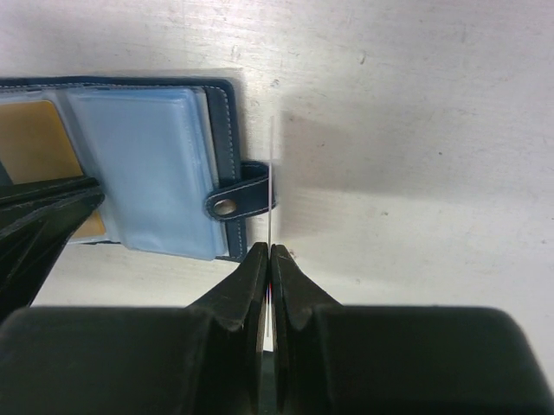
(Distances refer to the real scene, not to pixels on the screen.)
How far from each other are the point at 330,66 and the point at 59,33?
120 millimetres

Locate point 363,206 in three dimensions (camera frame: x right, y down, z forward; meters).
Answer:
(0.047, 0.000, 0.182)

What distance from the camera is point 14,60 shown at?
6.25 inches

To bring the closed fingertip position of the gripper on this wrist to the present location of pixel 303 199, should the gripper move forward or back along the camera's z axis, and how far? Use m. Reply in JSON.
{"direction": "forward", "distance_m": 0.034}

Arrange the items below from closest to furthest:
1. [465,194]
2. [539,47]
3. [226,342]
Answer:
1. [226,342]
2. [539,47]
3. [465,194]

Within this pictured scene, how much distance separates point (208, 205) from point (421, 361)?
0.501 ft

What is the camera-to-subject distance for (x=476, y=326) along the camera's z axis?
3.3 cm

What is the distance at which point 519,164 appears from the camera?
0.520 ft

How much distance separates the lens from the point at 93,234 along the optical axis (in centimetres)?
20.7

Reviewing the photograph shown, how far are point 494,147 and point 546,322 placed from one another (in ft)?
0.452

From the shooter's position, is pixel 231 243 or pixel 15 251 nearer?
pixel 15 251

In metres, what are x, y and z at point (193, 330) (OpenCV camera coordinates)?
(-0.008, 0.012, 0.032)

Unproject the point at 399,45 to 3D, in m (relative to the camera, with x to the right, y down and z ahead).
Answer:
(0.050, -0.065, 0.137)

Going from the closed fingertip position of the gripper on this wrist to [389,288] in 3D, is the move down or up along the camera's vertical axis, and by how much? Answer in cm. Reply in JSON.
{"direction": "down", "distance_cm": 3.3}

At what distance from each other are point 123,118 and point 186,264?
103mm

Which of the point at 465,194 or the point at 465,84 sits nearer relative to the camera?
the point at 465,84

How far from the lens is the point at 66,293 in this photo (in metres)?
0.258

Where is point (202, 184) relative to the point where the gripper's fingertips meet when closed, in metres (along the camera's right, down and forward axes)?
(-0.034, -0.030, 0.023)

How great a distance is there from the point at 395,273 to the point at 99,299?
0.214 m

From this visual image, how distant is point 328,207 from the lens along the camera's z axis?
0.607ft

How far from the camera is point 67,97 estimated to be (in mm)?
161

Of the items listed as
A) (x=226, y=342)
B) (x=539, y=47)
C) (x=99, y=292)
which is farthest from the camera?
(x=99, y=292)

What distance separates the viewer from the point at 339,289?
0.219 m

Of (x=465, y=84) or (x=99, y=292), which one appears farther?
(x=99, y=292)

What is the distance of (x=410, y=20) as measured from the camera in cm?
13.1

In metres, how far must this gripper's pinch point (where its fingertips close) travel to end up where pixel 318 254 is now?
0.063

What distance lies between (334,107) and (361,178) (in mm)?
40
